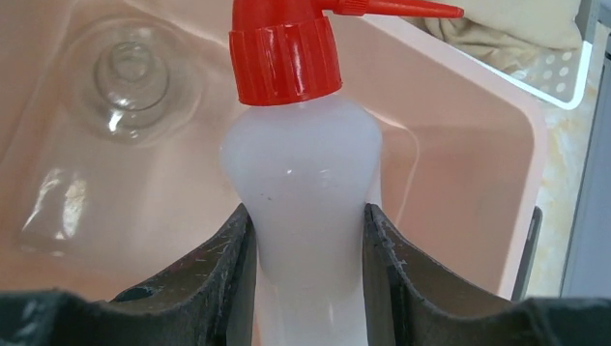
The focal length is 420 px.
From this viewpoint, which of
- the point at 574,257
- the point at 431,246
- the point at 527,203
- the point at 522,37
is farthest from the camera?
the point at 574,257

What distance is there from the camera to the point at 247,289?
106 millimetres

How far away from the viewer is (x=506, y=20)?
0.291 meters

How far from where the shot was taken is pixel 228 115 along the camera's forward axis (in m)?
0.315

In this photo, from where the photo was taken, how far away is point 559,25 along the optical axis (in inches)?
12.78

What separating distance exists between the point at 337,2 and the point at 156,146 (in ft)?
0.683

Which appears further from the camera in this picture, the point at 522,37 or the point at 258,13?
the point at 522,37

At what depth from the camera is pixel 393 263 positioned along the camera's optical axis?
3.65 inches

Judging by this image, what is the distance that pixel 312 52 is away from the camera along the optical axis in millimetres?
121

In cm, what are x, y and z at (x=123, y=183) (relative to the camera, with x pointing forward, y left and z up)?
(29.1, 12.4, -0.7)

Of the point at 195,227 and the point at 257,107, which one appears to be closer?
the point at 257,107

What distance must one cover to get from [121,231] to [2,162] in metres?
0.084

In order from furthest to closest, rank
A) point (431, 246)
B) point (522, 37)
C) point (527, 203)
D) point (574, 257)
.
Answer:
point (574, 257) → point (522, 37) → point (431, 246) → point (527, 203)

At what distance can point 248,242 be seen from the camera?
11.6cm

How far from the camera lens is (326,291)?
0.140 metres

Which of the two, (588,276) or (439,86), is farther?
(588,276)

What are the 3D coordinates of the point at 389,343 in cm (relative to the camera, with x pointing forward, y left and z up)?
(8.7, -1.7, -3.5)

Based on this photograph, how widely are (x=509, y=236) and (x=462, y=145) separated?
0.076 metres

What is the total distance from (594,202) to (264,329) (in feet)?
1.667

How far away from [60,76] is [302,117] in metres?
0.199

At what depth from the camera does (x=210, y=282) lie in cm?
8.2

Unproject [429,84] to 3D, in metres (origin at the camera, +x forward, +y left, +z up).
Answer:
(0.240, -0.073, 0.052)

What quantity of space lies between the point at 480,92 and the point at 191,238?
0.218 metres
